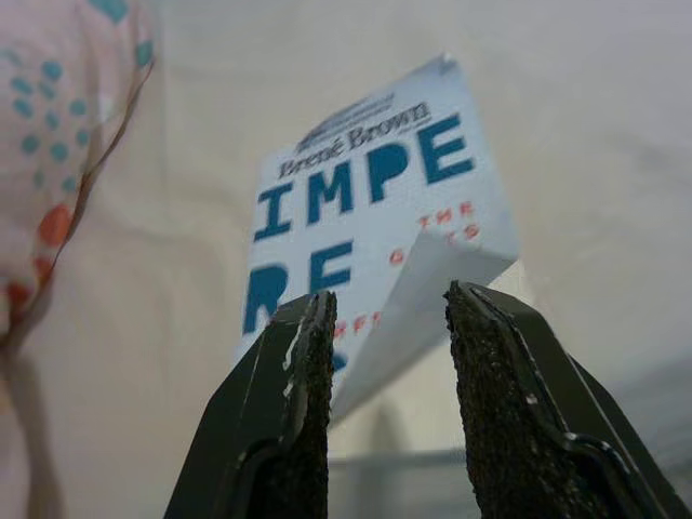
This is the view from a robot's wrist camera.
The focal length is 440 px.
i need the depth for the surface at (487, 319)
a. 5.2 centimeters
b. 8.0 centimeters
b. 8.0 centimeters
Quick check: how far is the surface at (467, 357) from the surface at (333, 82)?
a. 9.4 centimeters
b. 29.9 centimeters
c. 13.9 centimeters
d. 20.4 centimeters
b. 29.9 centimeters
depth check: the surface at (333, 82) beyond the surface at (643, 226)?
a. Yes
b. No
a. Yes
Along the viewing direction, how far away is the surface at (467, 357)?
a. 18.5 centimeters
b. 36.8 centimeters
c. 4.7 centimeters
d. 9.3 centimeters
d. 9.3 centimeters
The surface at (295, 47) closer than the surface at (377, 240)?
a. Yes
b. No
b. No
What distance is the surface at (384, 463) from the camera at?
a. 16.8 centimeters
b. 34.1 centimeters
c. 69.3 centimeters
a. 16.8 centimeters
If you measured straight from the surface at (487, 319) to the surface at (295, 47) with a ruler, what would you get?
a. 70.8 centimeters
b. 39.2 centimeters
b. 39.2 centimeters
